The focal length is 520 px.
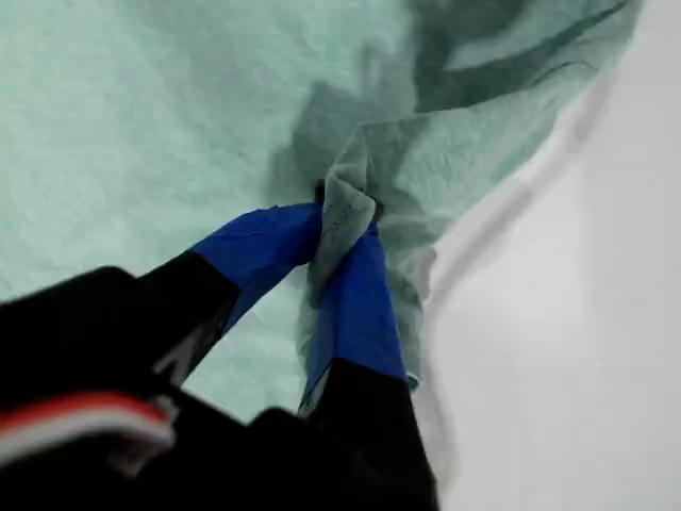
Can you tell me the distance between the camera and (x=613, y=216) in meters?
0.201

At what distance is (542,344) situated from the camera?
0.731ft

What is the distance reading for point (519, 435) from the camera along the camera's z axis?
0.240 meters

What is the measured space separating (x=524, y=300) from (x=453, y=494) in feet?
0.369

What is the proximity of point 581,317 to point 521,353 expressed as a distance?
0.029 meters

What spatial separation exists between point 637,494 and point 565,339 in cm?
7.9

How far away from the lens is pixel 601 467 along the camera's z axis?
0.763 ft

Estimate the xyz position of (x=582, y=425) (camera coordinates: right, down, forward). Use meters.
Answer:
(0.107, 0.074, 0.229)

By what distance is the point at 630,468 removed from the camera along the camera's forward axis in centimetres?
22.8

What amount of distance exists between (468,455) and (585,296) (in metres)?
0.097

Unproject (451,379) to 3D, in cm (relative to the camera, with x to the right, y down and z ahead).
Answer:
(5.3, 5.7, 24.2)

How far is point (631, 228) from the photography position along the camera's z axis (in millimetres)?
201

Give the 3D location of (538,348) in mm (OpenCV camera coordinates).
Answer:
(86, 40, 224)

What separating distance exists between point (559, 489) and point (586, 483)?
0.012 m

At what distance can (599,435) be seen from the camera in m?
0.228

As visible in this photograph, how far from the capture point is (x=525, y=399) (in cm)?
23.4

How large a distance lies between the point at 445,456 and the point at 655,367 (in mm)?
102

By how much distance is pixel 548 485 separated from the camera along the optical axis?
244mm
